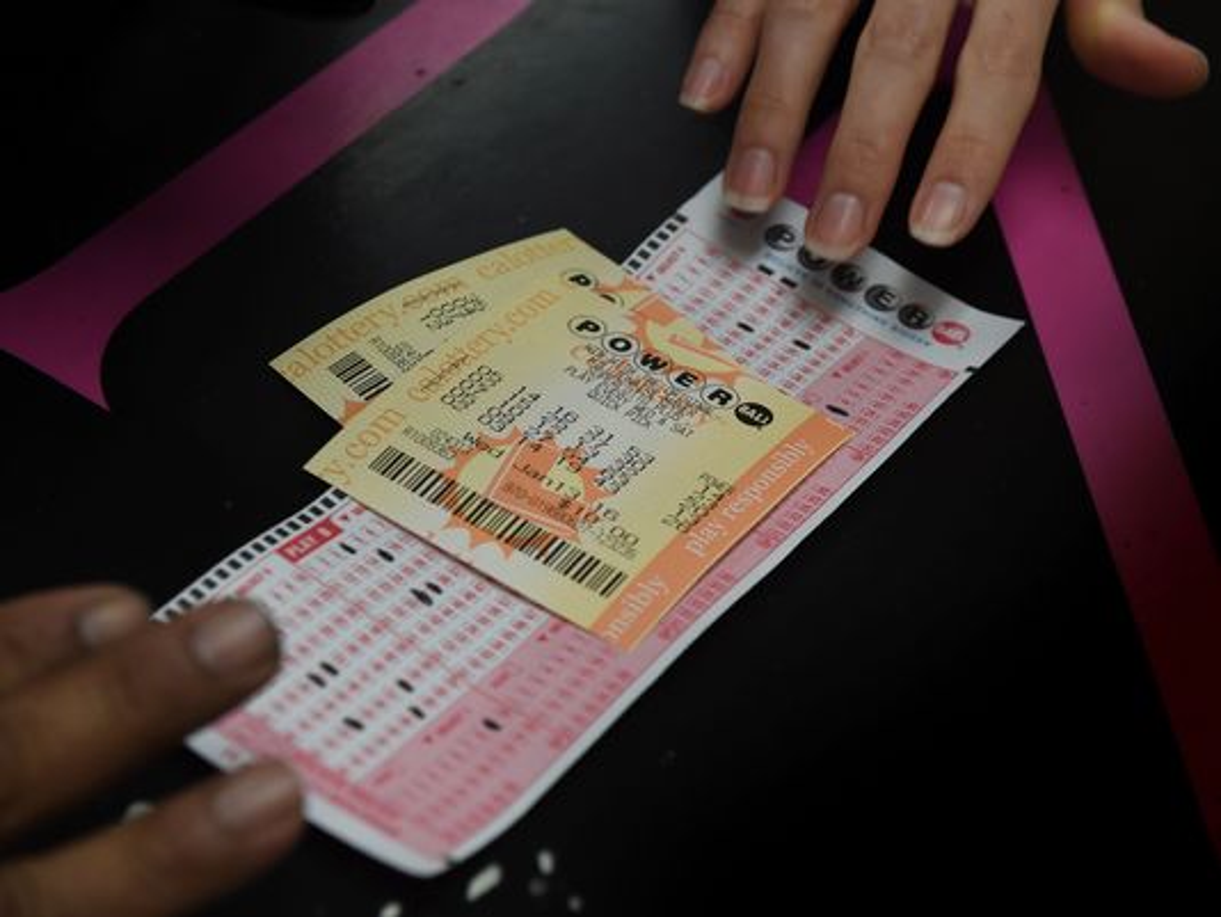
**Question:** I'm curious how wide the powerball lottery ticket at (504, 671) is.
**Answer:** 77 mm

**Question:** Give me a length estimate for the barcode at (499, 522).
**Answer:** 58 mm

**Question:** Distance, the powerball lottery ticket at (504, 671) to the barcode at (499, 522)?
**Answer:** 37 mm

